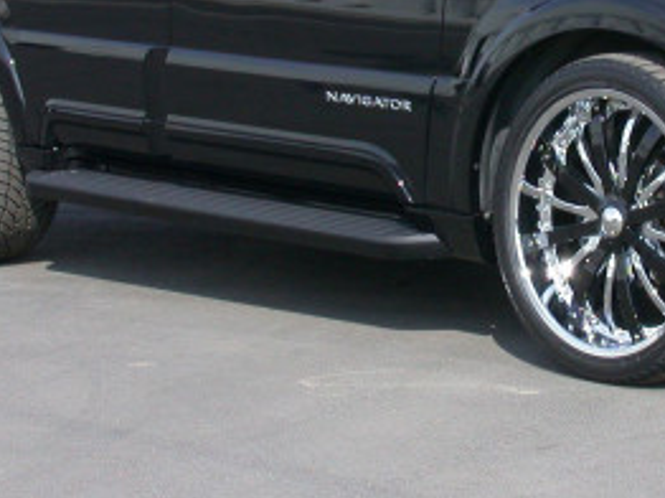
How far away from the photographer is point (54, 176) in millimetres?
7776

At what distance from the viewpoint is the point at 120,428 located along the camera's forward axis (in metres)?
5.98

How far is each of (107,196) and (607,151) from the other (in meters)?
1.92

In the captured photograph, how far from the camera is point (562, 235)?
6296 mm

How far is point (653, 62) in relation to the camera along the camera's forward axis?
19.9 feet

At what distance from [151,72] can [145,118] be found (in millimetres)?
155

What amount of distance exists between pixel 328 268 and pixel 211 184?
0.86m

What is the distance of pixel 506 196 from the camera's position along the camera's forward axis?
6362 mm

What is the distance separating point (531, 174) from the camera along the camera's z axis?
636 centimetres

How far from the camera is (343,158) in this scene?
680 centimetres

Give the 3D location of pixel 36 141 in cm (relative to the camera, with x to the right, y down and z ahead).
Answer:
(-96, -35, 785)

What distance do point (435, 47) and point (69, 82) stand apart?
159 cm

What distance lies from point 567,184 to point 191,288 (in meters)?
1.89

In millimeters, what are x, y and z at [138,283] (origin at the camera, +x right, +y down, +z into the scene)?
(-637, 112, 7958)

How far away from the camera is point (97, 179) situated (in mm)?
7671

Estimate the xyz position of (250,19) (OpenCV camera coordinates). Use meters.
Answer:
(-0.24, -0.67, 6.99)

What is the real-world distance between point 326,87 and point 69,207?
292 centimetres

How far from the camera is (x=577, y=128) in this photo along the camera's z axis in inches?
245
